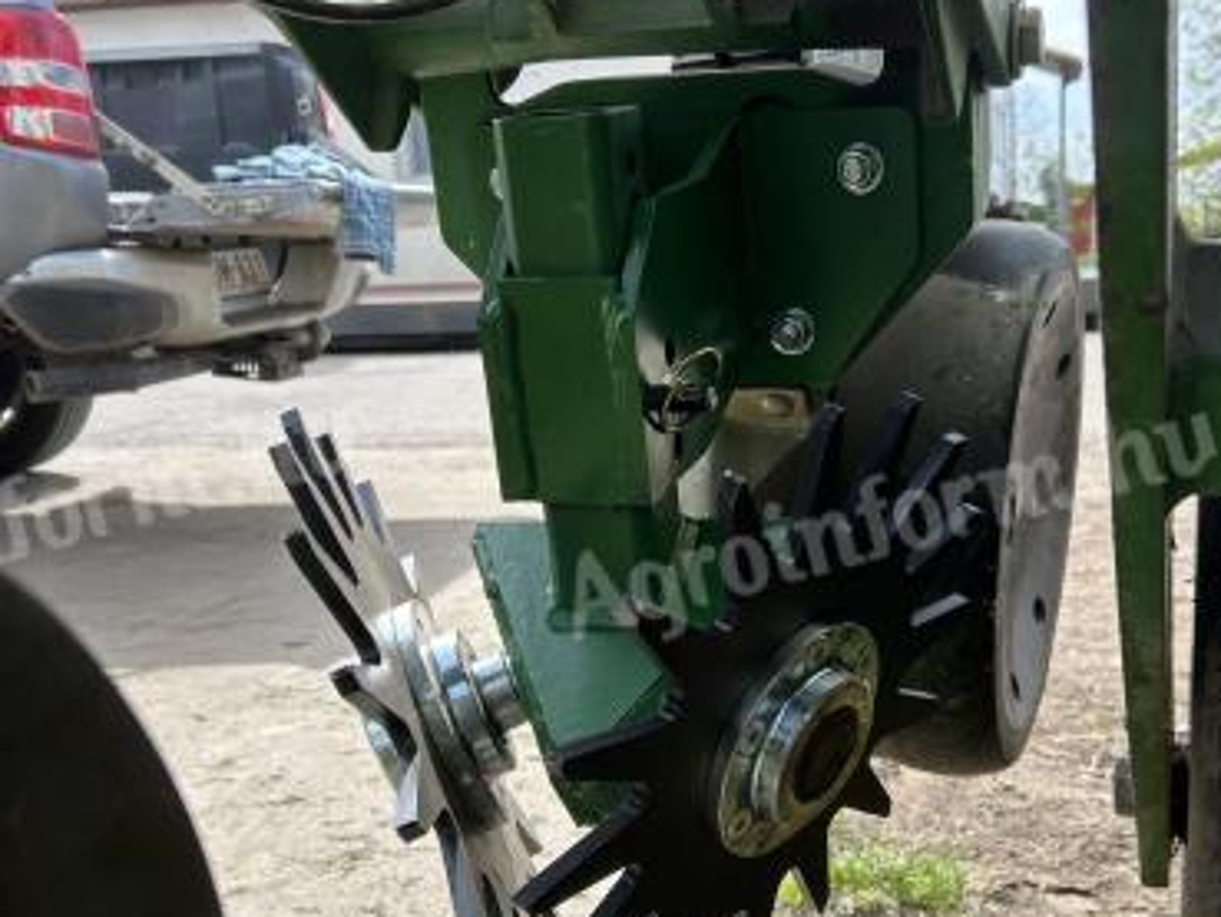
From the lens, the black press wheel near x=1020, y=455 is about 5.0 ft away.
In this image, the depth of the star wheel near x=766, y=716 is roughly 4.0 ft.
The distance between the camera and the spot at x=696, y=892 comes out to 4.1 ft.
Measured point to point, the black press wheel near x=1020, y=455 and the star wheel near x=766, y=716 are 1.2 ft apart.
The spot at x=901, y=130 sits 4.4 ft from the camera.
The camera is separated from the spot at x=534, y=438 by 4.2 ft.
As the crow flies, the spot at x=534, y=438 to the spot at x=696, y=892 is 0.8 ft.
